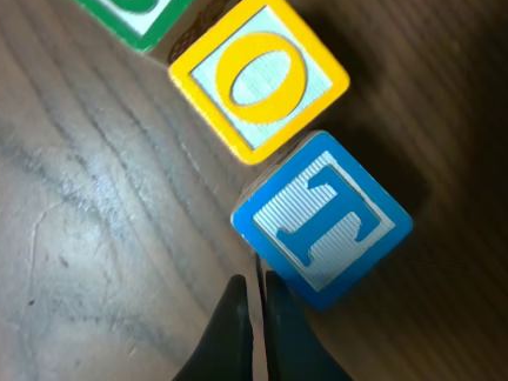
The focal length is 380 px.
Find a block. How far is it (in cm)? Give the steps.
Position in the image: (320, 220)
Opposite edges: (271, 169), (369, 271)
Apparent span = sqrt((369 - 271)^2 + (271 - 169)^2) = 141 px
Actual span ≈ 3.2 cm
Distance from the camera = focal length * actual span / apparent span = 380 * 3.2 / 141 = 8.6 cm
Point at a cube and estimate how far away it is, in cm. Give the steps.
Position in the image: (260, 77)
Opposite edges: (207, 121), (311, 30)
Apparent span = sqrt((311 - 207)^2 + (121 - 30)^2) = 138 px
Actual span ≈ 2.9 cm
Distance from the camera = focal length * actual span / apparent span = 380 * 2.9 / 138 = 8.0 cm
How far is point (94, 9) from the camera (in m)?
0.08
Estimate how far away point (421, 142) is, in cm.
11.0
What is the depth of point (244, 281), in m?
0.09
